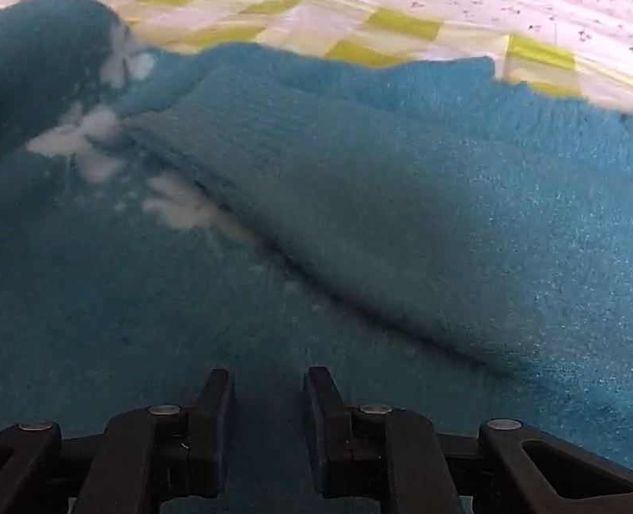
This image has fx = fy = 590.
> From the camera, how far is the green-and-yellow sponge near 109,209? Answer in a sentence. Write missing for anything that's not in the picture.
missing
> What depth would a depth sensor at the camera report for the small teal knit sweater near 347,266? Tell me briefly. Write missing for anything that's not in the picture.
Roughly 0.190 m from the viewpoint.
